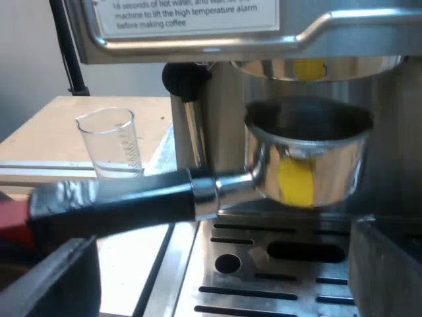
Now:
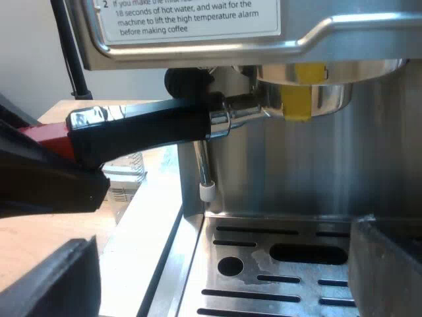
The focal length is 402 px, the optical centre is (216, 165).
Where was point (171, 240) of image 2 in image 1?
[168, 237]
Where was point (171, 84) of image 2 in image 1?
[169, 80]
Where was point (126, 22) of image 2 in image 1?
[124, 16]
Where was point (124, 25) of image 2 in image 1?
[122, 18]
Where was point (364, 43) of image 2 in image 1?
[363, 39]
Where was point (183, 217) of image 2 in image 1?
hidden
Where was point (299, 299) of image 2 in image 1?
[296, 297]
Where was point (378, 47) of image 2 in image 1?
[377, 43]
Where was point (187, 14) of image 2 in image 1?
[185, 7]
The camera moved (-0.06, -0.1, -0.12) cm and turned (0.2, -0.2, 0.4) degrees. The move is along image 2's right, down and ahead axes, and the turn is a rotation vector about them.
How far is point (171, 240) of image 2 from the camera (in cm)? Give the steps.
In image 1: (168, 237)
Lens distortion: small
Without the rotation = (168, 237) rotated by (-0.2, 0.2, -0.4) degrees = (170, 239)
Disparity in x = 170 − 171 = -1 px, too small to triangulate
Depth ≈ 33.5 cm
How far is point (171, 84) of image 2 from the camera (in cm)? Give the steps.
In image 1: (169, 80)
Lens distortion: small
Without the rotation = (169, 80) rotated by (-0.2, 0.2, -0.4) degrees = (170, 82)
Disparity in y = 82 − 84 = -2 px, too small to triangulate
Depth ≈ 27.9 cm
